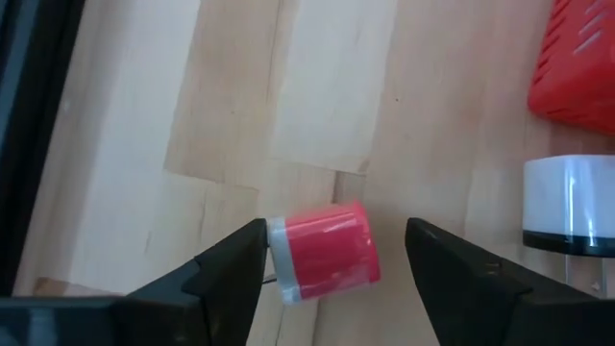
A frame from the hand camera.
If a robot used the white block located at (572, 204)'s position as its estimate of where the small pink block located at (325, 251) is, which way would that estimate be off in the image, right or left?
right
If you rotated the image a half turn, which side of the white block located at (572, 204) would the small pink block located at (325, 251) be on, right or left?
right
